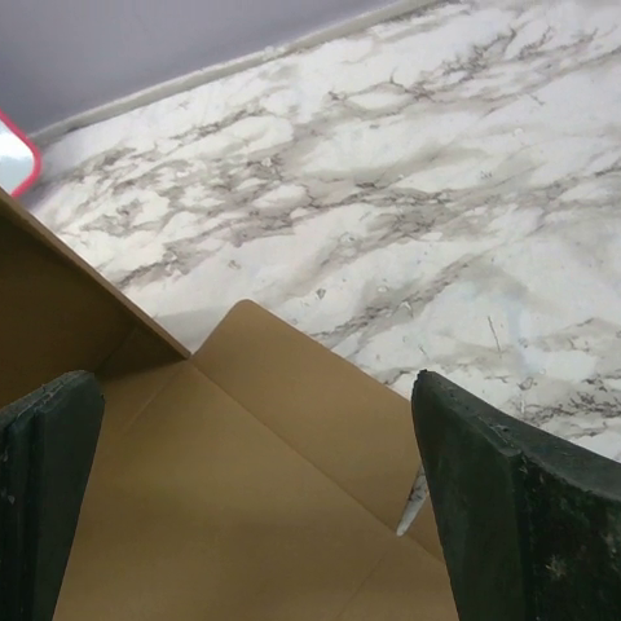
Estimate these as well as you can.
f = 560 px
<question>Determine whether the cardboard at (256, 458) is within 300mm of the end-effector fingertips. Reply YES or NO.</question>
<answer>YES</answer>
